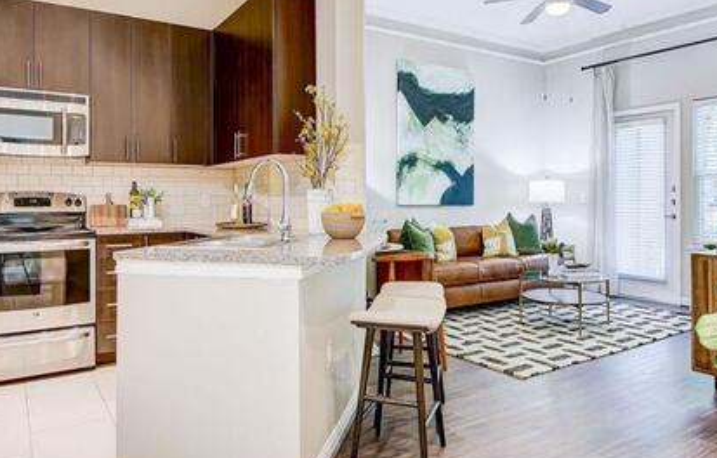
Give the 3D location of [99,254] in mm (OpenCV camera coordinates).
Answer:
(-1809, 171, 3909)

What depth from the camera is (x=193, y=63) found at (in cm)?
446

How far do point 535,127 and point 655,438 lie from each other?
535 cm

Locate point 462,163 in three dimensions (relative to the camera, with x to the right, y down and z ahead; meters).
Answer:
(1.27, -0.80, 6.76)

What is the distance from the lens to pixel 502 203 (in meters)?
7.22

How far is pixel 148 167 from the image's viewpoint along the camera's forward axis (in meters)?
4.60

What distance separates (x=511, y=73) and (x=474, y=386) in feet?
16.2

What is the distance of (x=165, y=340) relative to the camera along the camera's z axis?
7.33 ft

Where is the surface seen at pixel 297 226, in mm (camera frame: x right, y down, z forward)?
(-428, -23, 3923)

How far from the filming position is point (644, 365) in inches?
158

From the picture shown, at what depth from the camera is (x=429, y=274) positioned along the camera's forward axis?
4.84 meters

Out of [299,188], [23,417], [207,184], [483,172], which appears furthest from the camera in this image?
[483,172]

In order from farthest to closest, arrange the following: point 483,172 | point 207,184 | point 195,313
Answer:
point 483,172
point 207,184
point 195,313

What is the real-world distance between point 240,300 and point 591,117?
19.7 feet

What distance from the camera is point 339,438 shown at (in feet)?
8.85

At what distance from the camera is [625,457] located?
262cm

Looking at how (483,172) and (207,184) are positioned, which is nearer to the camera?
(207,184)

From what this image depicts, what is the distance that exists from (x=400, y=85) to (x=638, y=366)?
3783mm

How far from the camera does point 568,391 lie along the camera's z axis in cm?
348

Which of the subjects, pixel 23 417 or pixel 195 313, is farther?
pixel 23 417

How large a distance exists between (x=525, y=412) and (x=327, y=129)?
194 centimetres

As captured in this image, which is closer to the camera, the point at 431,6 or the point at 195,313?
the point at 195,313

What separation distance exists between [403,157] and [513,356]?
2851 millimetres
